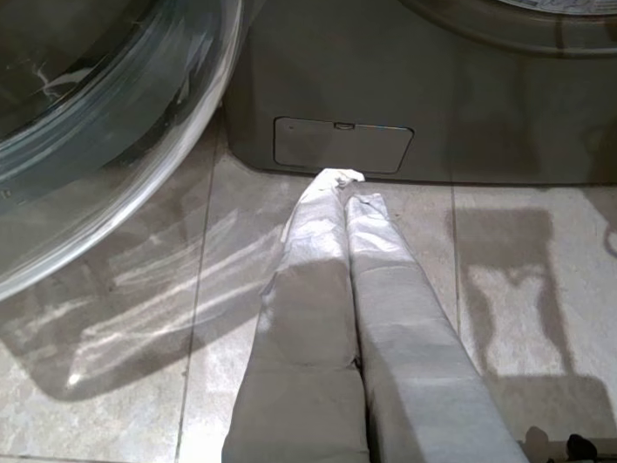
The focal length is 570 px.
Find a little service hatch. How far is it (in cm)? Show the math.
Location: (342, 146)
Edges: (274, 141), (406, 153)
Size in pixels = √((406 - 274)² + (153 - 141)²) = 133 px
True size ≈ 16.2 cm
Distance from the camera = focal length · true size / size in pixels = 570 · 16.2 / 133 = 69.4 cm
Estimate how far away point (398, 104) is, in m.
0.601
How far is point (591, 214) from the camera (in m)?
0.765
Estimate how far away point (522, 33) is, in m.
0.505
